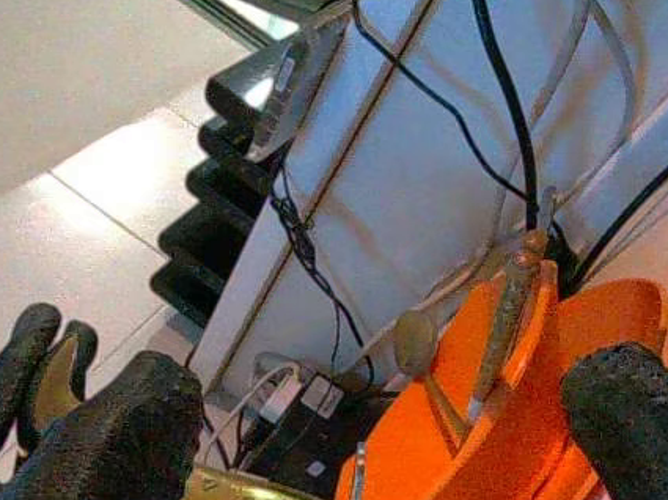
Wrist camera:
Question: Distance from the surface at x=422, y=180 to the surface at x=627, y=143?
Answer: 14.9cm

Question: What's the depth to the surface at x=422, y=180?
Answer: 48.7cm

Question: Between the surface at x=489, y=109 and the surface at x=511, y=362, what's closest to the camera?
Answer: the surface at x=511, y=362

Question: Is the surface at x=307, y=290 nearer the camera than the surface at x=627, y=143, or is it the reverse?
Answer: the surface at x=627, y=143

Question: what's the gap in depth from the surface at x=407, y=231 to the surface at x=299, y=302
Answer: 11.3cm

